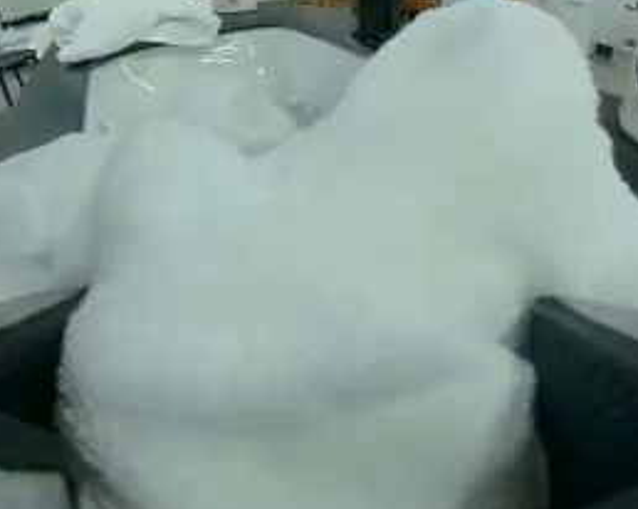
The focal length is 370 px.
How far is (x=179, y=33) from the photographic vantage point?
1.533 ft

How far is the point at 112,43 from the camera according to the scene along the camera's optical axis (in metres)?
0.40

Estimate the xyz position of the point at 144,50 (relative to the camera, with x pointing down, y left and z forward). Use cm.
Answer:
(-28.7, 26.5, 46.4)

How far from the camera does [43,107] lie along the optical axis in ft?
1.00

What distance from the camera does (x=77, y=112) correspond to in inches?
11.72

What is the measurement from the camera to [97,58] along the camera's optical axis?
16.89 inches

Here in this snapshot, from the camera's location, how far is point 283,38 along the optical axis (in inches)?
19.13

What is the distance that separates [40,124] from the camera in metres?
0.28

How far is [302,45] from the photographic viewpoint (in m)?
0.45

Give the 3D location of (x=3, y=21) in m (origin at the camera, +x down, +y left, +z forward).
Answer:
(-2.145, 3.386, 2.659)

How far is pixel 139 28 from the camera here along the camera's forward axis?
432 millimetres

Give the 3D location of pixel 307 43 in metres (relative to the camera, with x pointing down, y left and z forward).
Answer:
(-0.277, 0.014, 0.443)
